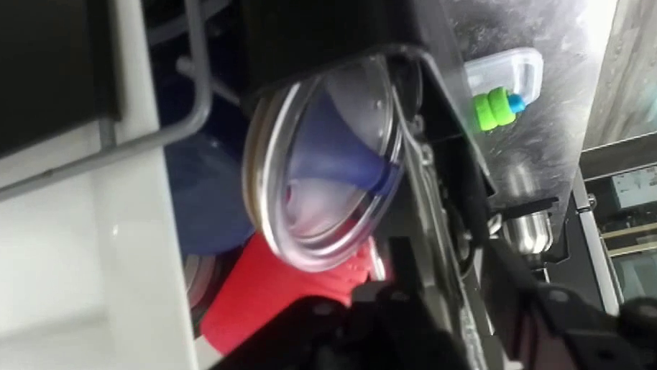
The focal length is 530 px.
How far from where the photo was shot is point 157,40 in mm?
176

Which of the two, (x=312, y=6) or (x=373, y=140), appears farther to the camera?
(x=373, y=140)

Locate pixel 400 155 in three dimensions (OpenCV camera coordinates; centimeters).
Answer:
(2.9, -1.2, 21.1)

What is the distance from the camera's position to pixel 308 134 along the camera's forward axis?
174 mm

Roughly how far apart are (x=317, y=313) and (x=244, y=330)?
0.487ft

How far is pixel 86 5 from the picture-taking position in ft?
0.572

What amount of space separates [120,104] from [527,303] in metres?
0.135

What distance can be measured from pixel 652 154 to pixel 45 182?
5260mm

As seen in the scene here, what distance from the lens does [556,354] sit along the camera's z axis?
0.354 feet

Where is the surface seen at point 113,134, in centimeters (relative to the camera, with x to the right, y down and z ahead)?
(-6.6, -1.5, 16.8)

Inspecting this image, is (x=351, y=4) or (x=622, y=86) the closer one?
(x=351, y=4)

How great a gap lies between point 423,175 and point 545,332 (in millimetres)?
91

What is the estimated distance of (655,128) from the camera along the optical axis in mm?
4331

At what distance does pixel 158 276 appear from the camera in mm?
161

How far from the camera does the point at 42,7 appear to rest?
0.181 metres

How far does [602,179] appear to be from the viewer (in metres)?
5.049

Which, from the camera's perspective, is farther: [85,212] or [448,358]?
[85,212]

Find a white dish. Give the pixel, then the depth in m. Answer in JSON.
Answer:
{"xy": [6, 309], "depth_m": 0.192}
